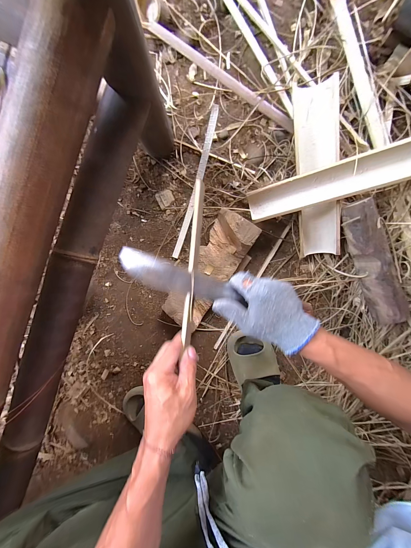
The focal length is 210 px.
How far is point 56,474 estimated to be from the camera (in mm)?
617

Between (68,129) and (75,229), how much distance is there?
0.155 m

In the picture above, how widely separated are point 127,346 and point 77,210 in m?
0.372

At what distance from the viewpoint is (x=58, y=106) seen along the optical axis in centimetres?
21.0

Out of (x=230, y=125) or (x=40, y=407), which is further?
(x=230, y=125)

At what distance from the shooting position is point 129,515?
229 millimetres

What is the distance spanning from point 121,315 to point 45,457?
18.94 inches

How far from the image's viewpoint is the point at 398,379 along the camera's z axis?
27.6cm

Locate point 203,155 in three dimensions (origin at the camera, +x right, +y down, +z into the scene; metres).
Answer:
(-0.005, -0.268, 0.489)

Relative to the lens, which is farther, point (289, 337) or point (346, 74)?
point (346, 74)

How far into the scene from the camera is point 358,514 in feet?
0.487

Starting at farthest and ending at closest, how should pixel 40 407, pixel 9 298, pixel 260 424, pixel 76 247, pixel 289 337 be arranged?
pixel 40 407
pixel 76 247
pixel 289 337
pixel 9 298
pixel 260 424

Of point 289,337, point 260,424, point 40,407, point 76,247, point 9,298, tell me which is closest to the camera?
point 260,424

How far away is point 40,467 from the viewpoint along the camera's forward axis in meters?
0.620

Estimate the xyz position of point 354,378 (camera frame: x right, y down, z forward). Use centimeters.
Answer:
(20.7, 14.5, 29.1)

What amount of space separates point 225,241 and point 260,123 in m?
0.283

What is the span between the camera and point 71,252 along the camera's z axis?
33.5 centimetres

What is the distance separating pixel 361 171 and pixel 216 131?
1.051ft

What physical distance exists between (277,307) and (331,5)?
652 mm

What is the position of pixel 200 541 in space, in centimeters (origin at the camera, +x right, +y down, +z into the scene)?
(-0.7, 39.7, 31.1)

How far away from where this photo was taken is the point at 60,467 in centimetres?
61.8

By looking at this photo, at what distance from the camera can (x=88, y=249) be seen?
1.145ft
